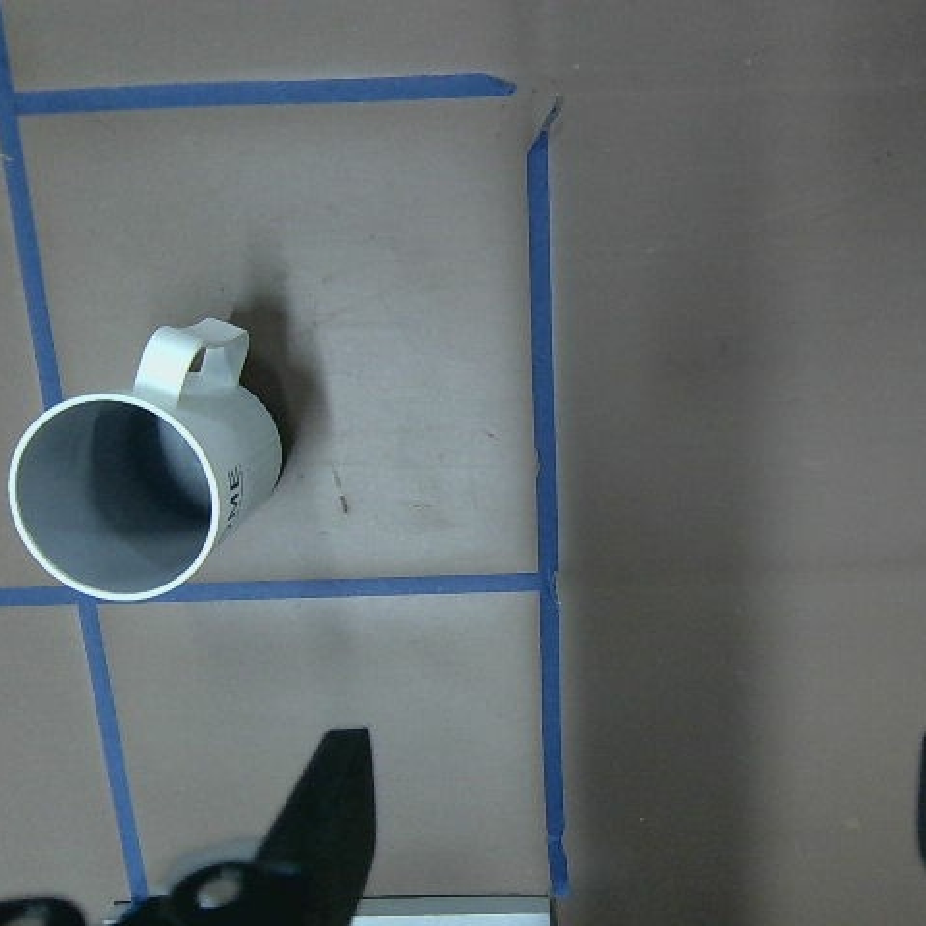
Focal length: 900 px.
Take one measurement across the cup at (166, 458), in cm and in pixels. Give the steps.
Physical size ≈ 11.6 cm
Edge pixels: (33, 556), (253, 395)
Size in the image = √((253 - 33)² + (556 - 395)²) = 273 px
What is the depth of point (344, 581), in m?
0.464
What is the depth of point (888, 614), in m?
0.470
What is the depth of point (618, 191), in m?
0.413
